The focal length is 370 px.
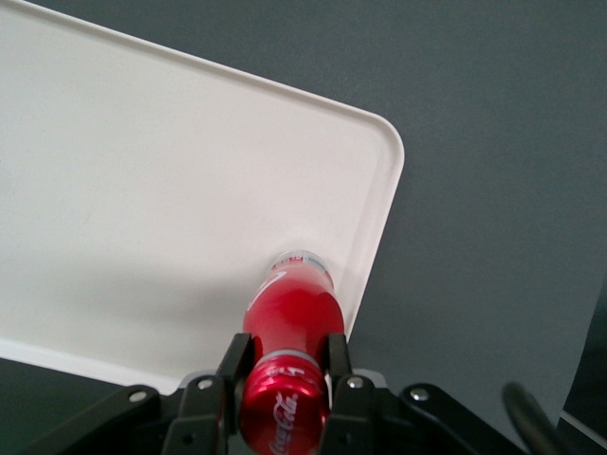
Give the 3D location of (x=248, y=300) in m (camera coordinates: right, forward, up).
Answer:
(-0.049, 0.301, -0.060)

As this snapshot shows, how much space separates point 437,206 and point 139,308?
0.26m

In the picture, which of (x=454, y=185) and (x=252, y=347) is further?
(x=454, y=185)

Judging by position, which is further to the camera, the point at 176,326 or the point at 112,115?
the point at 176,326

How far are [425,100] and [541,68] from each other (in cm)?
10.4

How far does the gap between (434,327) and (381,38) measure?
0.25 meters

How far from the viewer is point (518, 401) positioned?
0.33 m

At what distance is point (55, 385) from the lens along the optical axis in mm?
291

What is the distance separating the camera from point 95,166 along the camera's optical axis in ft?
0.92

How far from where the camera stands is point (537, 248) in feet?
1.05

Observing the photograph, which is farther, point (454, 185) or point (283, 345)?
point (454, 185)

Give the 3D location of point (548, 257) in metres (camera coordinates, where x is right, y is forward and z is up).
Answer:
(0.213, 0.321, -0.026)

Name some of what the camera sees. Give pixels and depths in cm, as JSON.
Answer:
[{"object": "coke bottle", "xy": [287, 322], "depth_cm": 15.0}]

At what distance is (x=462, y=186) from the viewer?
30.7 centimetres

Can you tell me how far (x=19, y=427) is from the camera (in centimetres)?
29.2

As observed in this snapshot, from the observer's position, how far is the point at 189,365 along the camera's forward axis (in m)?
0.30

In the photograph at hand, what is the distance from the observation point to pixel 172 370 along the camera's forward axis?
0.988ft

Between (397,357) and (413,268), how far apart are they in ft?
0.26
